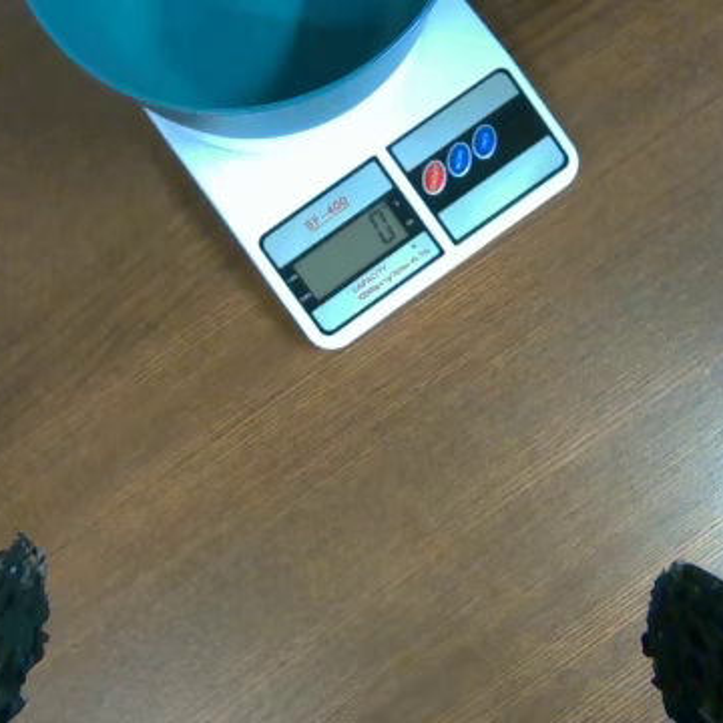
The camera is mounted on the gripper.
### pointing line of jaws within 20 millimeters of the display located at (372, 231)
yes

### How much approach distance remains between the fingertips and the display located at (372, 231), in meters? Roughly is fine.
0.23 meters

